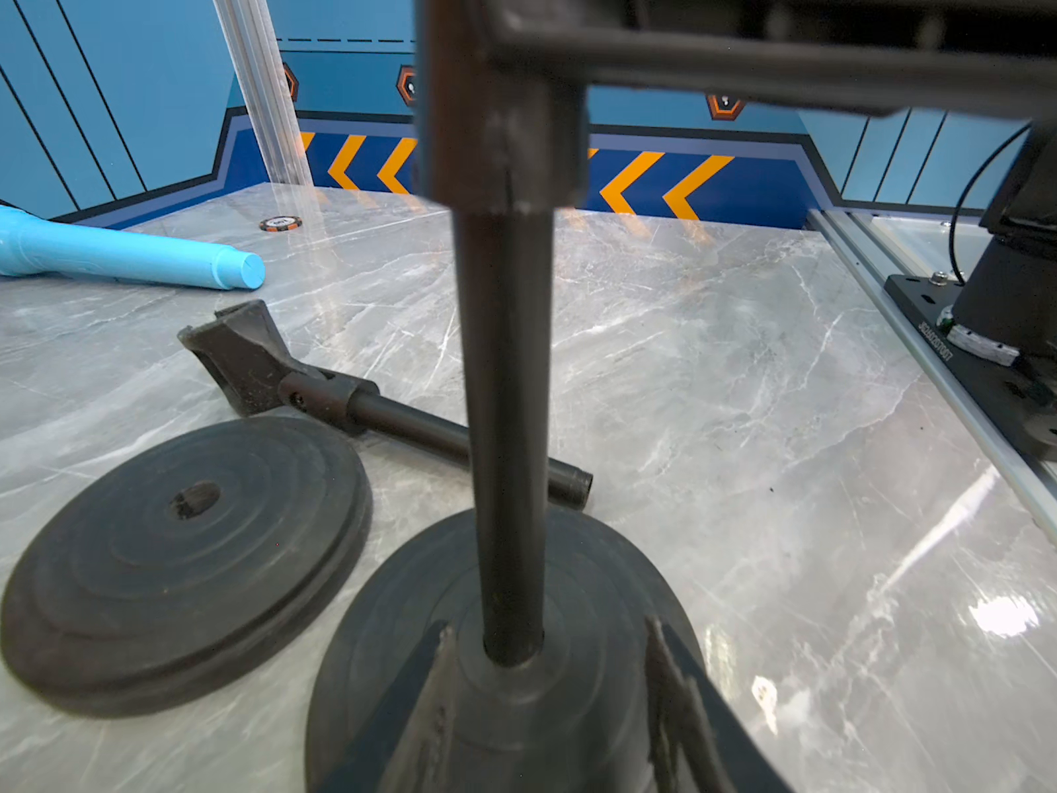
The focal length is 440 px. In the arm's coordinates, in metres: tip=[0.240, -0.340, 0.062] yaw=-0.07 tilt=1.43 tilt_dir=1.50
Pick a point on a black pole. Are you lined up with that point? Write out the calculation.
Black pole: pixel (502, 243)
Going straight down, the gripper lands at: (551, 695)
Gap right in the image ≈ -0.008 m
Gap up in the image ≈ 0.009 m
Image right, in the arm's axes = (cos(yaw), sin(yaw)) = (cos(-0.07), sin(-0.07)) = (0.998, -0.070)
Image up, in the arm's axes = (-sin(yaw), cos(yaw)) = (0.070, 0.998)
Move = gap right × image right + gap up × image up = -0.008 × (0.998, -0.070) + 0.009 × (0.070, 0.998) = (-0.007, 0.010) m
New position = tip + move = (0.240, -0.340) + (-0.007, 0.010) = (0.233, -0.330) m
Distance to move = √((-0.007)² + 0.010²) = 0.012 m
Lined up (within 0.02 m)? 0.012 < 0.02, so yes
